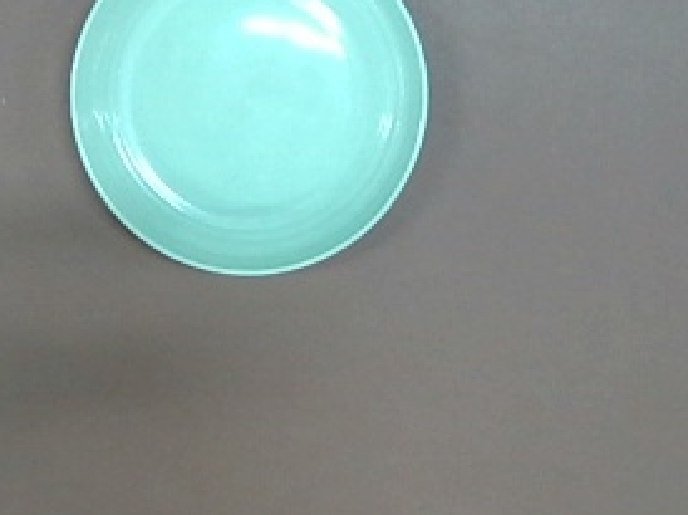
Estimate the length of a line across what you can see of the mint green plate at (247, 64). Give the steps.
Physical size: about 19.7 cm
Opposite edges: (71, 95), (425, 95)
Apparent size = 425 - 71 = 354 px
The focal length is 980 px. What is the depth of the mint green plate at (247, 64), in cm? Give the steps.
Depth = focal length * physical size / apparent size = 980 * 19.7 / 354 = 54.5 cm
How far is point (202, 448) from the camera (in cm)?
59.8
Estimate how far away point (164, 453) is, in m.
0.599
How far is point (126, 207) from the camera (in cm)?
55.4
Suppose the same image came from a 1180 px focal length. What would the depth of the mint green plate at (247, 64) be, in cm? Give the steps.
Depth = focal length * physical size / apparent size = 1180 * 19.7 / 354 = 65.7 cm
